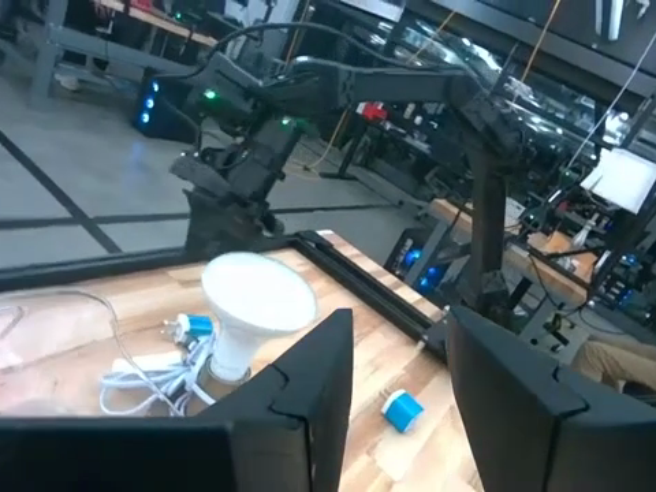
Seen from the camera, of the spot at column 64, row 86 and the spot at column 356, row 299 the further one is the spot at column 64, row 86.
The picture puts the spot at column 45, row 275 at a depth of 51.8 centimeters.
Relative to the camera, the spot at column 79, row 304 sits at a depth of 51.5 centimeters.
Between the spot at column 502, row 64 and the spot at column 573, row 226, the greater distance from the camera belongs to the spot at column 502, row 64.
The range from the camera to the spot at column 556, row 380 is 6.5 centimeters.
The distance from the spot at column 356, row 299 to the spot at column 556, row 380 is 77.9 centimeters.
